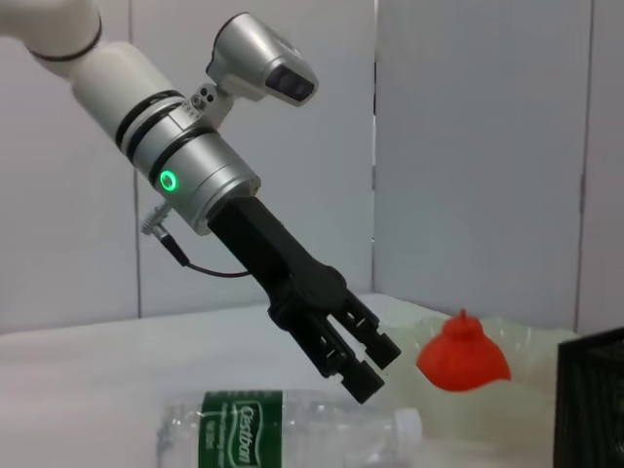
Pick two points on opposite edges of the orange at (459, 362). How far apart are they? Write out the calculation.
Physical span ≈ 6.8 cm
Edge pixels: (432, 383), (491, 340)
Span in pixels = √((491 − 432)² + (383 − 340)²) = 73 px
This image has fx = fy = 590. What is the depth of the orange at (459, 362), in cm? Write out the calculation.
Depth = focal length × physical span ÷ span in pixels = 590 × 6.8 ÷ 73 = 55.0 cm
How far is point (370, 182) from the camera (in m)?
1.04
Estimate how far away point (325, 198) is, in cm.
100.5
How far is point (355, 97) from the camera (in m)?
1.01
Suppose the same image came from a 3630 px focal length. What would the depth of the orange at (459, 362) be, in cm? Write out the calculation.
Depth = focal length × physical span ÷ span in pixels = 3630 × 6.8 ÷ 73 = 338.1 cm
